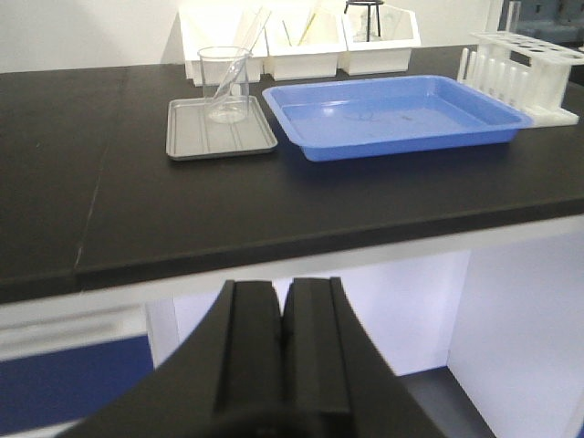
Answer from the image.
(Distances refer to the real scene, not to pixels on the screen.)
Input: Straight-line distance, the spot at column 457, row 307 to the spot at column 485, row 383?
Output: 17.6cm
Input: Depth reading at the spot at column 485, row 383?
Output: 104.4cm
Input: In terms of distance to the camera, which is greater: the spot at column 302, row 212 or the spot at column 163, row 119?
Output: the spot at column 163, row 119
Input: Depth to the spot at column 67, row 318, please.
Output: 42.8cm
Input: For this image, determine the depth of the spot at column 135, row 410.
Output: 7.0cm
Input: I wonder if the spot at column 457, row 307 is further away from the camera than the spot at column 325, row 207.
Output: yes
